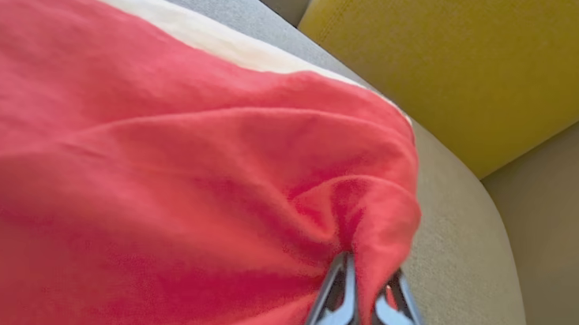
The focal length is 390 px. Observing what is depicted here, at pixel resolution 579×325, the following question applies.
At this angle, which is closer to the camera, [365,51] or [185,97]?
[185,97]

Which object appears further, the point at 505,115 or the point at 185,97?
the point at 505,115

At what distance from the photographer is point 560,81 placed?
1.209ft

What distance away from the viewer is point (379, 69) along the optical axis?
432mm

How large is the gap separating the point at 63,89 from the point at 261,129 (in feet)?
0.198

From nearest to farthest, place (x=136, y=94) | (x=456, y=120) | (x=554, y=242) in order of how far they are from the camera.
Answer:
(x=136, y=94)
(x=554, y=242)
(x=456, y=120)

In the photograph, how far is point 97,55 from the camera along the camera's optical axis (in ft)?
0.471

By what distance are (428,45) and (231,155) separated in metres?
0.339

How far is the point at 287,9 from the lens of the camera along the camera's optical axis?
1.667ft

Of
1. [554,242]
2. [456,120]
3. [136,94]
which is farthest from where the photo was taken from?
[456,120]

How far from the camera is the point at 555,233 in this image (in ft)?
1.176

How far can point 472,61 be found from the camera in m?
0.389

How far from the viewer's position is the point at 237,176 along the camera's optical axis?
0.120 m

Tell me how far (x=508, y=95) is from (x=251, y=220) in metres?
0.383

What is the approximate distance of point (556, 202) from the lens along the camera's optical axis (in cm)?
37.4

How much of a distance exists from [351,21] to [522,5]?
0.552 feet

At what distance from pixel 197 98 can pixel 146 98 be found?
0.63 inches

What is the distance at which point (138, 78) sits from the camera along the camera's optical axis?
144mm

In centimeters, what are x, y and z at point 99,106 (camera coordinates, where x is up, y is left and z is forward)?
(1.7, 5.8, 13.3)

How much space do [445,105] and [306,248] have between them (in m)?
0.372

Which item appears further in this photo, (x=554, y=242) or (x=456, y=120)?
(x=456, y=120)

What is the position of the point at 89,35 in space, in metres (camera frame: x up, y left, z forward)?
(0.042, 0.066, 0.147)

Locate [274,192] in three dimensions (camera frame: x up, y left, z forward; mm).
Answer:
(-9, 4, 116)
